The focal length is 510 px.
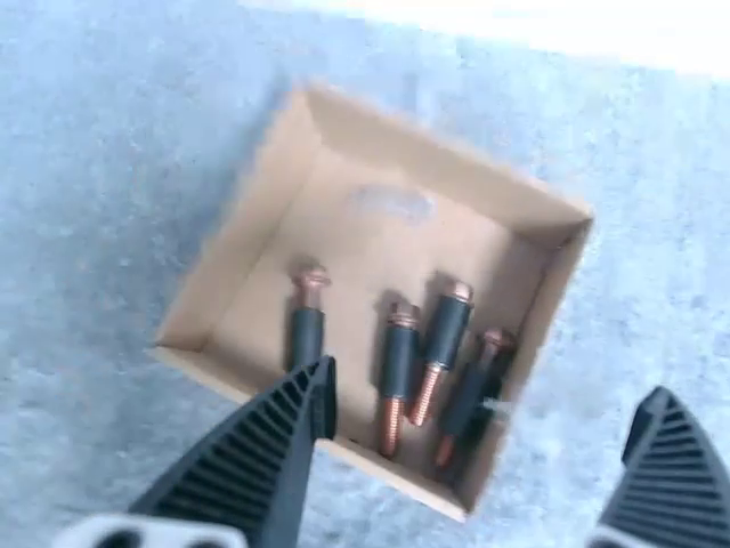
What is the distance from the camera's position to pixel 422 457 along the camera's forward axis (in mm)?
254

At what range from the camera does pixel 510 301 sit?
10.80 inches

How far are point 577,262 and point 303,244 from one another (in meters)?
0.142

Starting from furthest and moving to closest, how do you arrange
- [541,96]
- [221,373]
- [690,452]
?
1. [541,96]
2. [221,373]
3. [690,452]

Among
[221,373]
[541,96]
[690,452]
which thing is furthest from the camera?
[541,96]

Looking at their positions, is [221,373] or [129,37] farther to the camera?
[129,37]

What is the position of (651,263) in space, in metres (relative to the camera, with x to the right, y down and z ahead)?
(0.145, -0.006, 0.275)

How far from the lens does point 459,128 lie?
0.980 ft

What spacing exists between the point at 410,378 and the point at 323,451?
57 mm

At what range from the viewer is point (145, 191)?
11.67 inches

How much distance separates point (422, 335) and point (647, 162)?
0.159m

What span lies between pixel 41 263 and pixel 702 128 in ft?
1.246

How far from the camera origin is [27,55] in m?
0.319

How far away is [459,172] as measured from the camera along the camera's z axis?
0.261 meters

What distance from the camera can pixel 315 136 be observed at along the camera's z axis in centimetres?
28.7

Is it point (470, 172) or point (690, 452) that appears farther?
point (470, 172)

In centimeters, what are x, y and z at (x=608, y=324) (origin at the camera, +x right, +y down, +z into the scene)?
(11.9, 2.6, 26.7)

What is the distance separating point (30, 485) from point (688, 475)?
29.4 cm

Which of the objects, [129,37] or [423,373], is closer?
[423,373]

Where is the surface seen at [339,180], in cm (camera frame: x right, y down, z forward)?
(-2.2, -5.3, 29.2)

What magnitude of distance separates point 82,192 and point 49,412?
0.123 metres

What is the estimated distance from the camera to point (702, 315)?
0.877 ft

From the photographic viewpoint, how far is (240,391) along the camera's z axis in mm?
226
